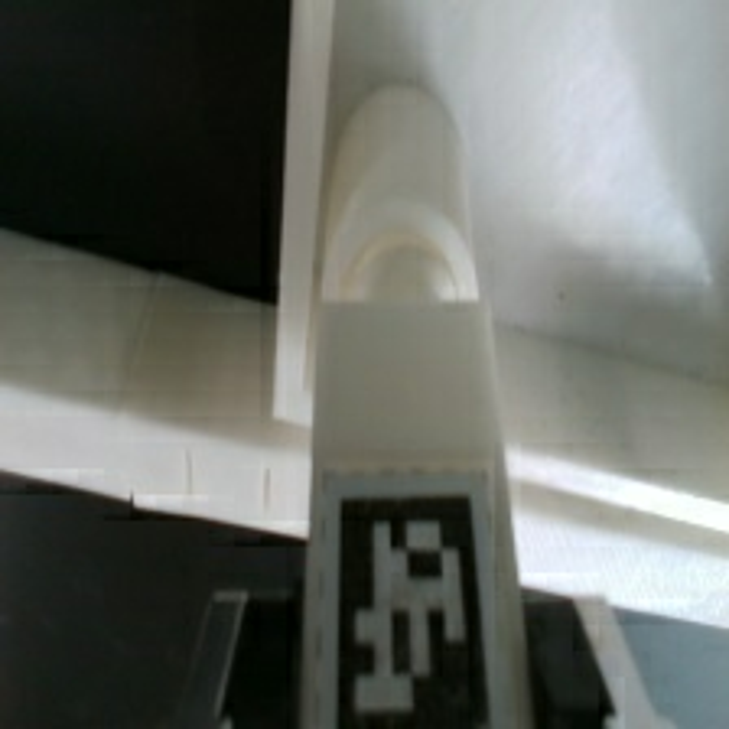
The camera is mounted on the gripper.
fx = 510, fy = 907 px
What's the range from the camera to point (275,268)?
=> 14.1 cm.
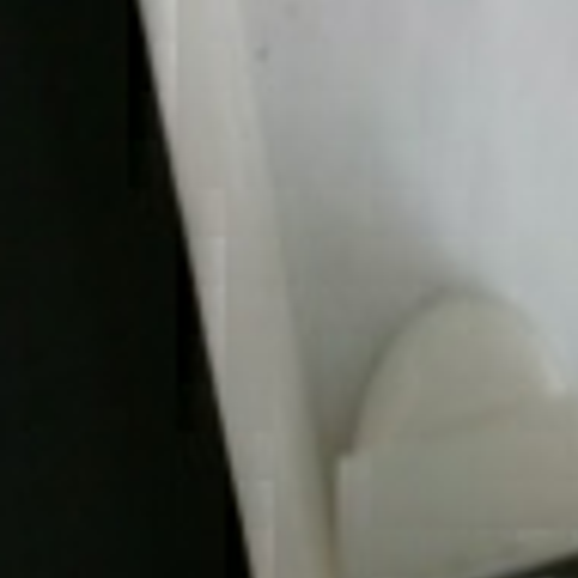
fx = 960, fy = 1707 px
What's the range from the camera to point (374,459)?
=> 10.2 cm.
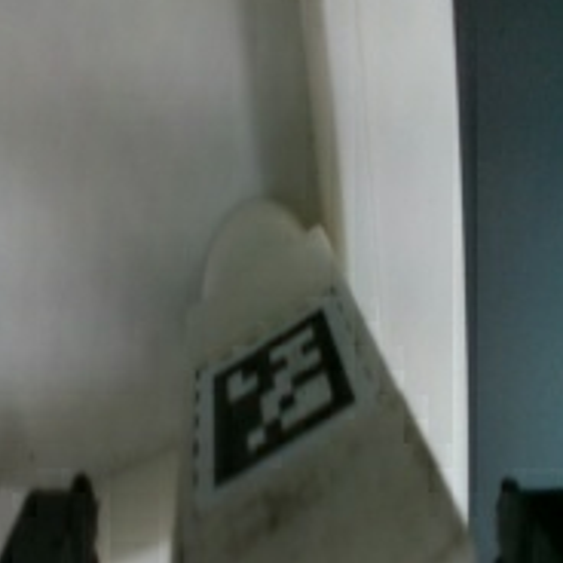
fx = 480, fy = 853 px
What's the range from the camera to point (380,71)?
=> 10.4 cm.
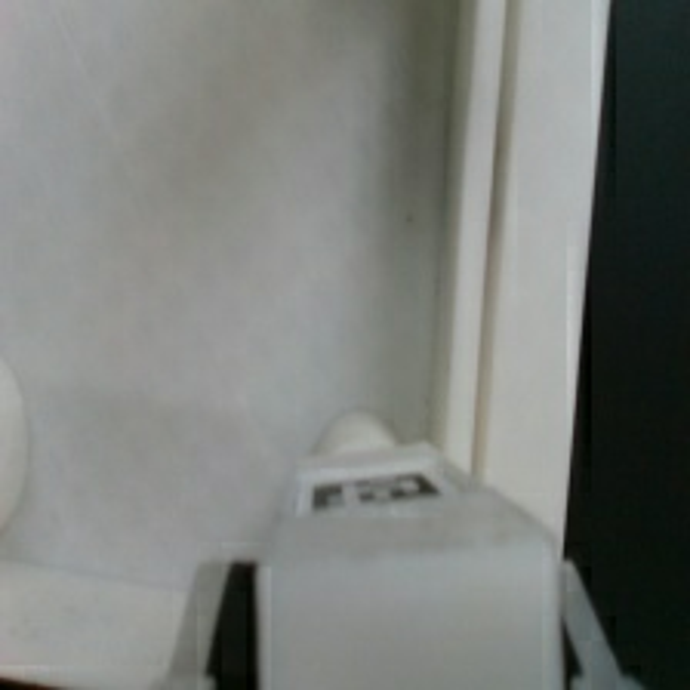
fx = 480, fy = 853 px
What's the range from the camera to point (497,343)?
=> 11.7 cm.
